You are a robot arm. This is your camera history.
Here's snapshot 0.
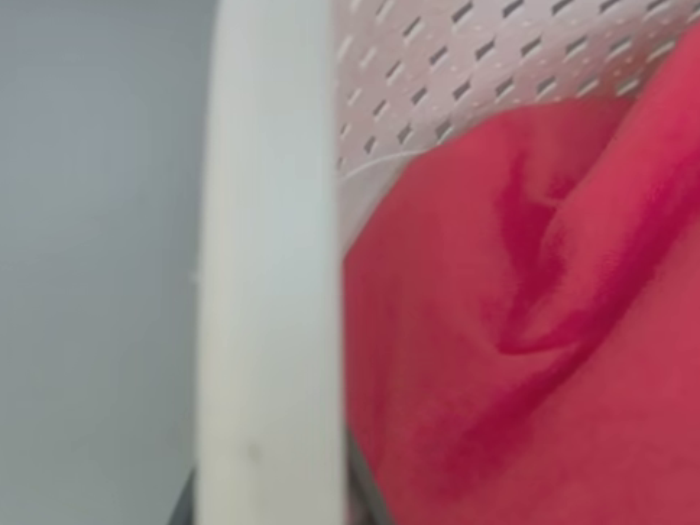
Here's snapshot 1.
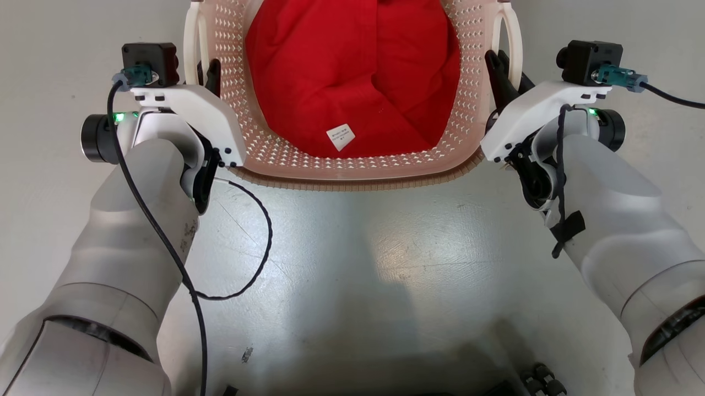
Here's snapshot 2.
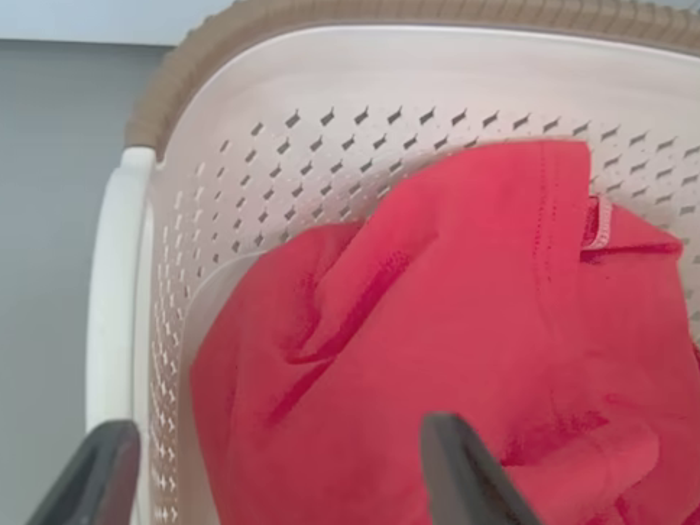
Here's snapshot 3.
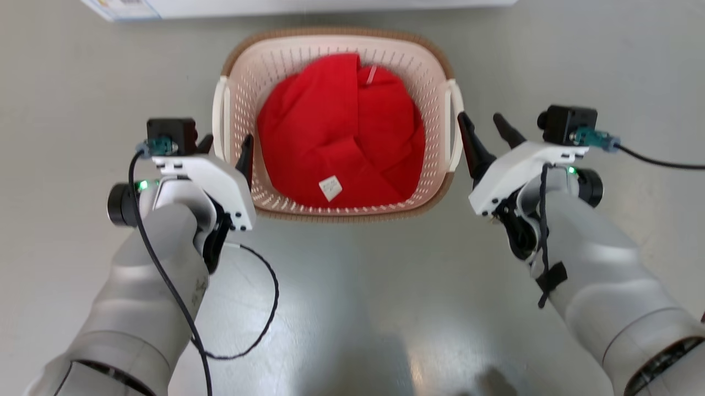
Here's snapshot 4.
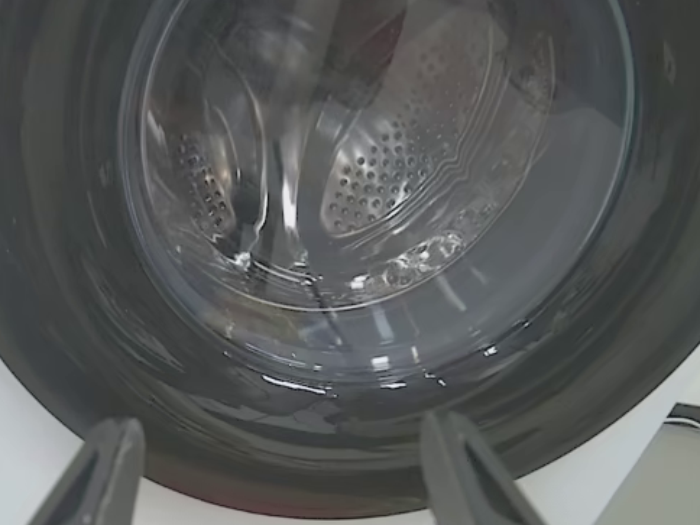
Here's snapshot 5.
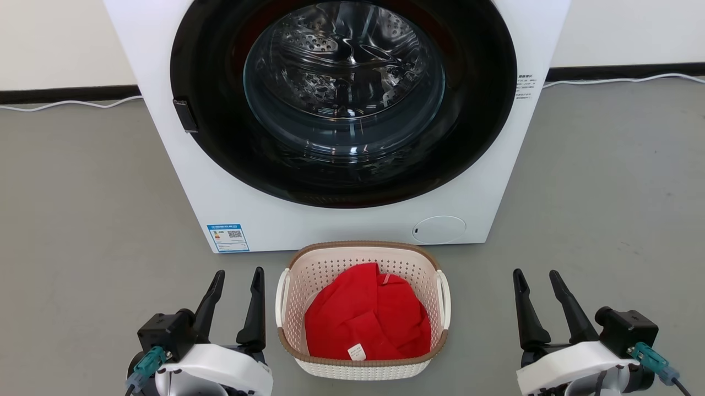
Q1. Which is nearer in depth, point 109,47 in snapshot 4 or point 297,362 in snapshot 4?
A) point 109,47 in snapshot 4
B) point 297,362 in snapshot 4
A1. A)

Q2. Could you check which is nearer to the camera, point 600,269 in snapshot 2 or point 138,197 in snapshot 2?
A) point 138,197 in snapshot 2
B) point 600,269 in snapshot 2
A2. A)

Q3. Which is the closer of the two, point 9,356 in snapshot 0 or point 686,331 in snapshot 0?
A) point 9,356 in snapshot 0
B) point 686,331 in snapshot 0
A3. B)

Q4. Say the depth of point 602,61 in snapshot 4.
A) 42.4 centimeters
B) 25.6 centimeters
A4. A)

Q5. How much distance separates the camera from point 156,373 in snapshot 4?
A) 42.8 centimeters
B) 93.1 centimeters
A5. A)

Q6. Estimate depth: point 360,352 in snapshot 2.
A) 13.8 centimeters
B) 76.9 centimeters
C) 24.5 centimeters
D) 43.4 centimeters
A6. C)

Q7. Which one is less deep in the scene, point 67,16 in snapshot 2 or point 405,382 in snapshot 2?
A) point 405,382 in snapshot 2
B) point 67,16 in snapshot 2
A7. A)

